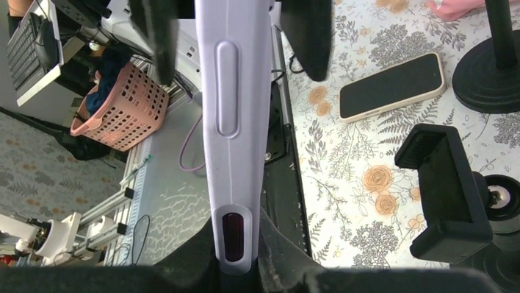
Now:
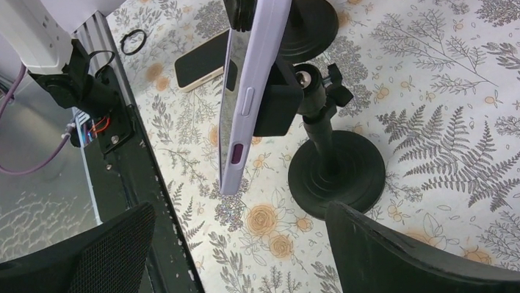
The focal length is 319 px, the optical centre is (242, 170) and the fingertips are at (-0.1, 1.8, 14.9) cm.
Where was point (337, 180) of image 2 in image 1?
out of view
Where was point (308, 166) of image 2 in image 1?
[482, 254]
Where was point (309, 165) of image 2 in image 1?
[484, 253]
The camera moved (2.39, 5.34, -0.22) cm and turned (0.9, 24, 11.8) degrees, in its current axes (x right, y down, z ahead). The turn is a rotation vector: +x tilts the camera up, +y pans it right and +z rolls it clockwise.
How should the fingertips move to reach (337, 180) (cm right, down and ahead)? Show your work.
Same point in image 1: out of view, so can't triangulate
Depth by eye: about 36.4 cm
Right of the camera = (x - centre x) * depth / focal length = (337 - 242) * 36.4 / 319 = 10.8 cm
Down from the camera = (y - centre y) * depth / focal length = (180 - 170) * 36.4 / 319 = 1.1 cm
From the fingertips = (right, down, depth) - fingertips = (10.8, 1.1, 36.4) - (-0.1, 1.8, 14.9) = (10.9, -0.7, 21.5) cm
Would the fingertips close on that exact spot? no
